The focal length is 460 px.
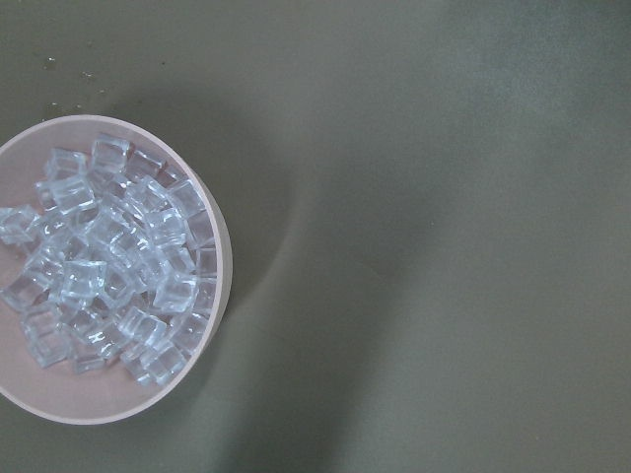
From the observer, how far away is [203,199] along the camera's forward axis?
0.281m

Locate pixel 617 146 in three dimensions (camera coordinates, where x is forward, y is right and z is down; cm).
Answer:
(32.5, 21.5, -6.3)

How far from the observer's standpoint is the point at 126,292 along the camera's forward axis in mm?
325

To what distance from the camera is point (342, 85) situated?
1.186 feet

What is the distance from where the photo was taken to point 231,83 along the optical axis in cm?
37.8

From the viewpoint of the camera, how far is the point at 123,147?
322 millimetres

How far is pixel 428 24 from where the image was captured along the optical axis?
1.151ft

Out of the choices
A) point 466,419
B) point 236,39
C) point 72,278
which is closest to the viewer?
point 72,278

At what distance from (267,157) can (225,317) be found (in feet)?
0.446

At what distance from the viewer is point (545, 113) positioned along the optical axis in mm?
334

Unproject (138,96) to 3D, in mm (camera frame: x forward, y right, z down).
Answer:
(394, -154, -120)

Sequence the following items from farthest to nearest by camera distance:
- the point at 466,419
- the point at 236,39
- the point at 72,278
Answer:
the point at 236,39 → the point at 466,419 → the point at 72,278

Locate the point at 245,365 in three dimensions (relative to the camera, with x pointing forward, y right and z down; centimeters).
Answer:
(37.0, -5.8, 10.6)

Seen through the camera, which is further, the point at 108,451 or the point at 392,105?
the point at 108,451

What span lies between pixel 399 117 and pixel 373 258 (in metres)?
0.111

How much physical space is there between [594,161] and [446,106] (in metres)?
0.112

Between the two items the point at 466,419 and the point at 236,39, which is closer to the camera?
the point at 466,419

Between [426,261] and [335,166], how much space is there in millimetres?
102

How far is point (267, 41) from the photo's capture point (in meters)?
0.374

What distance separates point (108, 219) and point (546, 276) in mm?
319

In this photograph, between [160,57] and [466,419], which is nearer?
[466,419]

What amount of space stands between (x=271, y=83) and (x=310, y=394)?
25.2cm

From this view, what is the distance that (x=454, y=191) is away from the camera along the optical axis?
0.344m
